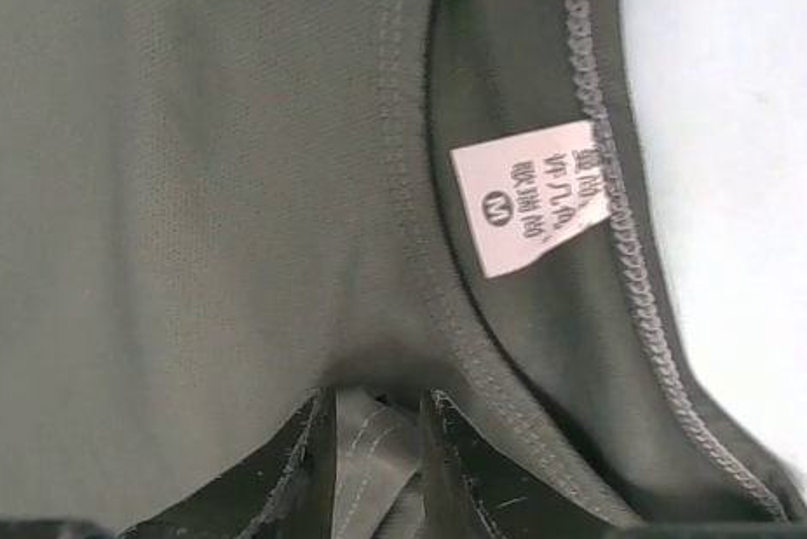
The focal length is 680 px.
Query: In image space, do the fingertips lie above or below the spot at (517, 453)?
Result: Above.
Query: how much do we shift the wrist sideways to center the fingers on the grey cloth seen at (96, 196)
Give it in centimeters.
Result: 8.3 centimeters left.
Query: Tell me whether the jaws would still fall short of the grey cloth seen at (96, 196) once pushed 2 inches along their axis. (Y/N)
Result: Y.
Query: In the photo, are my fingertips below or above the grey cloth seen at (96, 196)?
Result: Below.
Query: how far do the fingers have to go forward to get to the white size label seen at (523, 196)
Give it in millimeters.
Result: 26 millimeters.
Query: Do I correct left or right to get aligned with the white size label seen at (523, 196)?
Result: Right.
